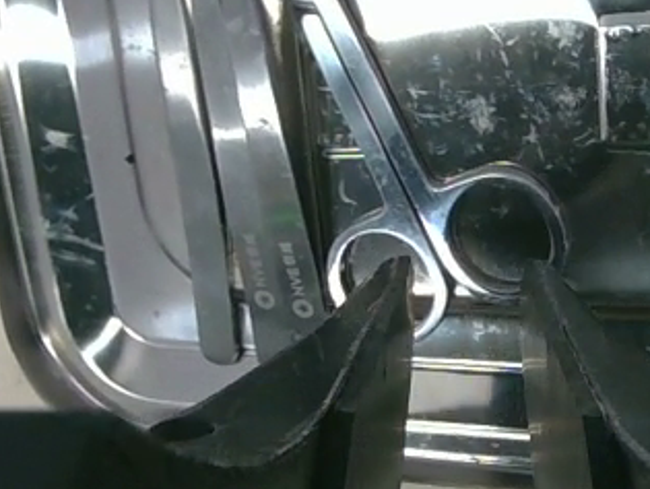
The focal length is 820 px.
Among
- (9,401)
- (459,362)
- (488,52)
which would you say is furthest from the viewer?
(9,401)

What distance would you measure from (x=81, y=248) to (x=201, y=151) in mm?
44

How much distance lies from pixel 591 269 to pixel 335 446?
0.096m

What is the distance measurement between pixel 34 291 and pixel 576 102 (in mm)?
146

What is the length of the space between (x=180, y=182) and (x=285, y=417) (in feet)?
0.392

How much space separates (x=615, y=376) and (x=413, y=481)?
0.109 meters

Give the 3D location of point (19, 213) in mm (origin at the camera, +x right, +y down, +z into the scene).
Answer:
(-74, -8, 215)

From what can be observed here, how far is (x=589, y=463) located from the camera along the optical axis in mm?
66

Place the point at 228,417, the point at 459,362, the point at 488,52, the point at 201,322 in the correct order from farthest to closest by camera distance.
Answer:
1. the point at 201,322
2. the point at 459,362
3. the point at 488,52
4. the point at 228,417

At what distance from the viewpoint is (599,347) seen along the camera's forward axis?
9.6 centimetres

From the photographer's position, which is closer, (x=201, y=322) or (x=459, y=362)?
(x=459, y=362)

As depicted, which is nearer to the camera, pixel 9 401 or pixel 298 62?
pixel 298 62

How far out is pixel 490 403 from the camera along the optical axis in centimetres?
17.3

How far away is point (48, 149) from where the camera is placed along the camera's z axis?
0.676ft

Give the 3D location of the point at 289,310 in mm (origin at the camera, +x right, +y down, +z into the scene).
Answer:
(-7, 15, 188)

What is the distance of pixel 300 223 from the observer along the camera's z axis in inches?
7.09

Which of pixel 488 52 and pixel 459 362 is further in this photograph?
pixel 459 362

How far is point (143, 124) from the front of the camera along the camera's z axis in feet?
0.630

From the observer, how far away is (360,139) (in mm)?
168

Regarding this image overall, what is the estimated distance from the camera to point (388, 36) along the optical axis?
0.526 feet

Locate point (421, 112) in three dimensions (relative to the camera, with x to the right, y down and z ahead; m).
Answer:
(0.020, -0.027, 0.162)

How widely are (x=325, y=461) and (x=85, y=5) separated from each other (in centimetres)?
14.9

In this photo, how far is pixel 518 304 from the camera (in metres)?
0.164
